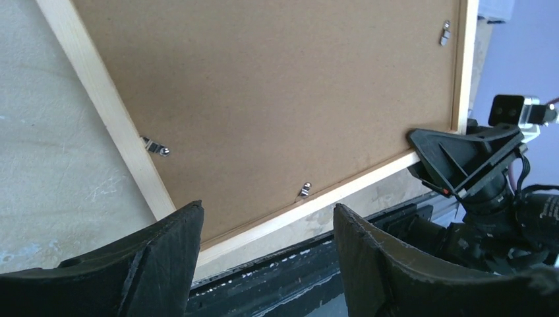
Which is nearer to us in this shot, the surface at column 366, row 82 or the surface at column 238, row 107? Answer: The surface at column 238, row 107
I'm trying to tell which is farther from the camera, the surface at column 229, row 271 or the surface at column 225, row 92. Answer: The surface at column 229, row 271
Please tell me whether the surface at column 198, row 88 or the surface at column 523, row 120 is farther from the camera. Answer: The surface at column 523, row 120
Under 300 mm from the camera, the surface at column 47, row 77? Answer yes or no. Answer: Yes
